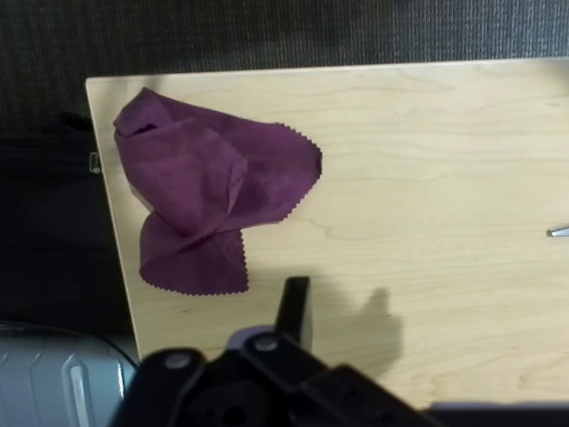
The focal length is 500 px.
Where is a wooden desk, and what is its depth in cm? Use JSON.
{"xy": [435, 136], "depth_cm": 31.7}
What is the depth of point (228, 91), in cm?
30.0
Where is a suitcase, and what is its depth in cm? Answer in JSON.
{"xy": [47, 402], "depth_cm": 95.3}
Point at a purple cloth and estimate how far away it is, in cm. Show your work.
Pixel: (190, 184)
Opposite edges: (178, 293), (226, 114)
Size in the image = sqrt((226 - 178)^2 + (293 - 114)^2) = 185 px
Real size: about 11.0 cm
Distance from the camera = focal length * real size / size in the image = 500 * 11.0 / 185 = 29.7 cm
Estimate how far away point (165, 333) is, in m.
0.342
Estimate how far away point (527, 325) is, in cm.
36.1
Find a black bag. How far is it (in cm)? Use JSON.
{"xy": [18, 232], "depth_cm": 84.9}
